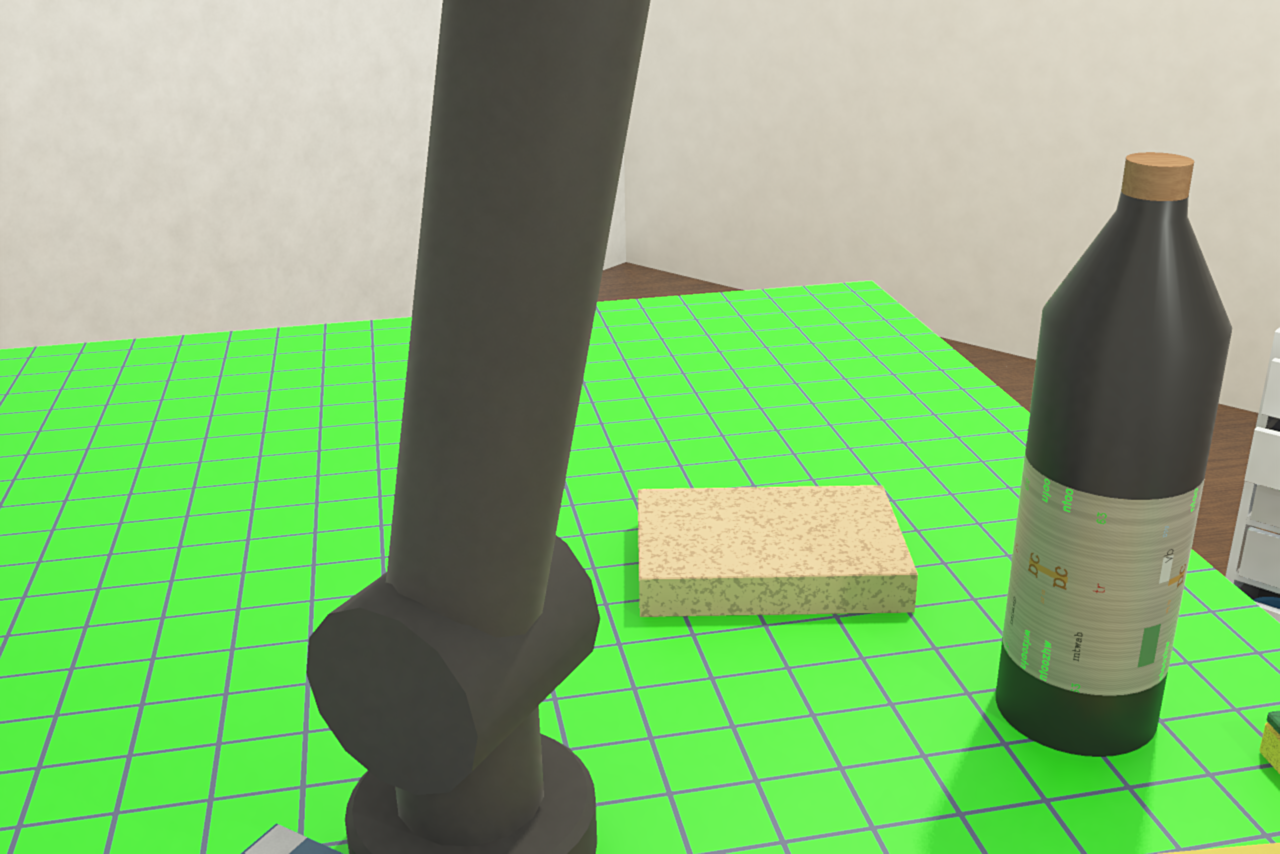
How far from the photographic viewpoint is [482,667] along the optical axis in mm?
530

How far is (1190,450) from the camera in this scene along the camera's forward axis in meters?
0.623

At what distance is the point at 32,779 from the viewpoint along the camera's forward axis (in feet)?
2.255

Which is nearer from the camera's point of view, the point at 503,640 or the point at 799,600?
the point at 503,640

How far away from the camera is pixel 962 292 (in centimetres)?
346.6

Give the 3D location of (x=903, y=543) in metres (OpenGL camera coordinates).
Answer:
(0.172, -0.076, -0.845)

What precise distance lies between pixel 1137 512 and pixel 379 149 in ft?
9.662

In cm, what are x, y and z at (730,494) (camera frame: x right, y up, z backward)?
(6.4, -4.7, -91.1)

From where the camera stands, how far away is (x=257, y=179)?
307.2 cm

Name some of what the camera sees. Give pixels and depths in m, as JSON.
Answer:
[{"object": "bottle", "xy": [1113, 474], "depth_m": 0.626}]

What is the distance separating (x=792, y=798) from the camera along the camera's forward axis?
26.22 inches

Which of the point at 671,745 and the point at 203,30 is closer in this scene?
the point at 671,745

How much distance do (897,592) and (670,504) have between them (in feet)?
0.562

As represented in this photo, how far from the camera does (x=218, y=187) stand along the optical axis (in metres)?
2.997

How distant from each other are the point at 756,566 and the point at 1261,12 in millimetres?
2529

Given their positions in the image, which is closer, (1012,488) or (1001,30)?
(1012,488)

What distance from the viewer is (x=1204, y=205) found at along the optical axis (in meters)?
2.990

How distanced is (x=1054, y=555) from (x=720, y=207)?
3.318 meters
